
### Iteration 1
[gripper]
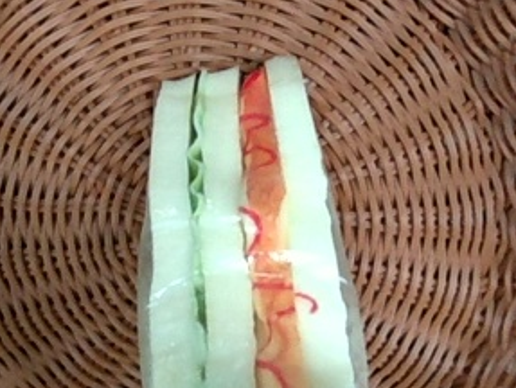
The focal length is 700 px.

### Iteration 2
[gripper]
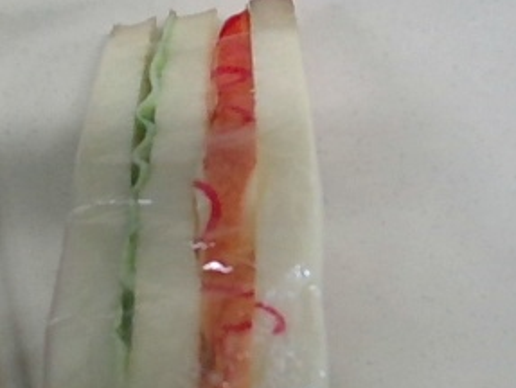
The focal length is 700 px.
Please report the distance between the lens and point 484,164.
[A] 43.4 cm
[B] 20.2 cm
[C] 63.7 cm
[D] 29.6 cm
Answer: B
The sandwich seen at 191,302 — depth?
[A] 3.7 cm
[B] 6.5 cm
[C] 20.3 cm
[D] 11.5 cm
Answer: D
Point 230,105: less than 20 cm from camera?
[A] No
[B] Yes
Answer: B
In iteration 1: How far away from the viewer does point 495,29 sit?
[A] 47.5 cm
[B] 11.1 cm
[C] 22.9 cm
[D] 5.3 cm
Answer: C
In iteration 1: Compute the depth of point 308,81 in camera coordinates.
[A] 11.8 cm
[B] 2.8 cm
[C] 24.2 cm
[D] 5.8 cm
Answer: C
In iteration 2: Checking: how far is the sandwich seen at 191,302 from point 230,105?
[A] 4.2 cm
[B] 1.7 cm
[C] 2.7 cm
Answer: A
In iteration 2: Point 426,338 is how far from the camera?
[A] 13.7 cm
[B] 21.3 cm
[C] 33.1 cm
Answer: B
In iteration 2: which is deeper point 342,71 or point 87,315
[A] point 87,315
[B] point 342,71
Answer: B
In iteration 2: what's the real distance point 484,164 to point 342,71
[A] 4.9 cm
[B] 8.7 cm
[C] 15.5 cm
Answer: A
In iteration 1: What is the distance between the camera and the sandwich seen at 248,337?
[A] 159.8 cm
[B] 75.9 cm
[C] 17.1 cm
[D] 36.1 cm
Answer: C
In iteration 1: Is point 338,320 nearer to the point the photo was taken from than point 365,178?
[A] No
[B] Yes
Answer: B
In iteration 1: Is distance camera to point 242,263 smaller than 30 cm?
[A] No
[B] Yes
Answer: B
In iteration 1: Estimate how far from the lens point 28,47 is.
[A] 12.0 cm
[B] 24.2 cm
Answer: B
